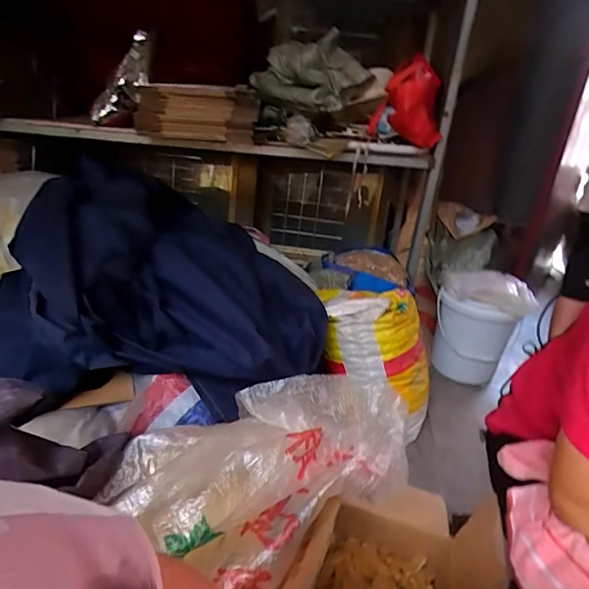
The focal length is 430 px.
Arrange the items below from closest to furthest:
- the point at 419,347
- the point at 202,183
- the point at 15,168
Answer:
the point at 419,347 < the point at 15,168 < the point at 202,183

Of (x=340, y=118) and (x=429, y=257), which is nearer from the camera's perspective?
(x=340, y=118)

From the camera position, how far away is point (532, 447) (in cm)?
67.0

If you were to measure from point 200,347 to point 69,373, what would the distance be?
0.996 ft

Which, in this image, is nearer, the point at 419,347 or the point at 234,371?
the point at 234,371

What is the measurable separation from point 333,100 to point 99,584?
1.53 meters

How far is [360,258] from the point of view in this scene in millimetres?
1700

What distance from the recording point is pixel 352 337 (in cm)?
120.1

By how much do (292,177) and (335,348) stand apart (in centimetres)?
138.1

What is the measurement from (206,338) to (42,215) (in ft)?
1.75

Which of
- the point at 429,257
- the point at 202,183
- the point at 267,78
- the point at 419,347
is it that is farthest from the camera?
the point at 202,183

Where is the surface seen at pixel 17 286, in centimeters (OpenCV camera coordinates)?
(-63.6, -1.8, 99.7)

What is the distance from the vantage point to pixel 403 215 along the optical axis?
2.12 metres

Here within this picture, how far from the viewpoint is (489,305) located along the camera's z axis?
1.40 m

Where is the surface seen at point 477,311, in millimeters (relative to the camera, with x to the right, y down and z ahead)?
(606, 57, 1440)

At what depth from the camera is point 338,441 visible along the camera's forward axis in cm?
80.6

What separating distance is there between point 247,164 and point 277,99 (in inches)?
26.36

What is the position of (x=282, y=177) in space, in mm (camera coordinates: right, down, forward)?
(-66, -641, 2372)

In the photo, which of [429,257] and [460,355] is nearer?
[460,355]

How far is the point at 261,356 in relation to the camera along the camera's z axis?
107.0 cm

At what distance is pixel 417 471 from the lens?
120.3cm

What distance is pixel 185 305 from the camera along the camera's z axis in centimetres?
104.8

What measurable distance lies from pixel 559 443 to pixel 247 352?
69.1 centimetres
